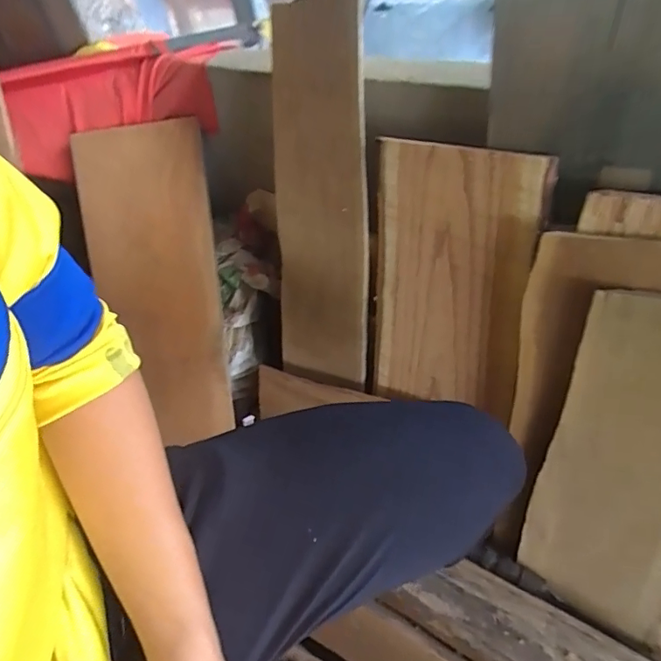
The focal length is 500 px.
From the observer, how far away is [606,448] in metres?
0.597

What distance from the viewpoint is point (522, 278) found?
60.5 cm

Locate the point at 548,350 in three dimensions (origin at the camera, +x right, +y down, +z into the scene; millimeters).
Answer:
(258, 23, 596)

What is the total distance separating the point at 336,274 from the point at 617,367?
0.408m

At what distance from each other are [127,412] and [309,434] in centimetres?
17.5

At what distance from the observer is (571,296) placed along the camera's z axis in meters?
0.559

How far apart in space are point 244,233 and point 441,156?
0.584 meters

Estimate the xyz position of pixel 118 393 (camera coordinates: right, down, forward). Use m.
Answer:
(-0.153, 0.046, 0.363)

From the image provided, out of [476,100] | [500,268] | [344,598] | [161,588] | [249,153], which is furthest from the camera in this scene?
[249,153]

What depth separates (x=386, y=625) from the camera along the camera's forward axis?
68.8 cm

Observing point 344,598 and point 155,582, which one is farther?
point 344,598

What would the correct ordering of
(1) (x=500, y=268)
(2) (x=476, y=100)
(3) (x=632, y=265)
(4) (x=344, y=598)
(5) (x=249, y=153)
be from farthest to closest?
1. (5) (x=249, y=153)
2. (2) (x=476, y=100)
3. (1) (x=500, y=268)
4. (3) (x=632, y=265)
5. (4) (x=344, y=598)

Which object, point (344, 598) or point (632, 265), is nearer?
point (344, 598)

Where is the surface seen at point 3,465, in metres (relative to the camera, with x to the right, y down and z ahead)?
(-0.140, 0.058, 0.215)

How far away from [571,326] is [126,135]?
2.791ft

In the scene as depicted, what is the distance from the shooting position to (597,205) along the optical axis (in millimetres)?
528

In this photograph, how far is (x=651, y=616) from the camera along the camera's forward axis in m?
0.637

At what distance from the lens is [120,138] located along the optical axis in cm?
96.0

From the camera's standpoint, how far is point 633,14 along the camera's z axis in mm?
526

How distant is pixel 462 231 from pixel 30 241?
19.89 inches

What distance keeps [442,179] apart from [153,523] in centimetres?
49.2

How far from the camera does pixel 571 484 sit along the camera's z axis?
0.638 meters

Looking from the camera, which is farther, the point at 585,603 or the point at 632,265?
the point at 585,603
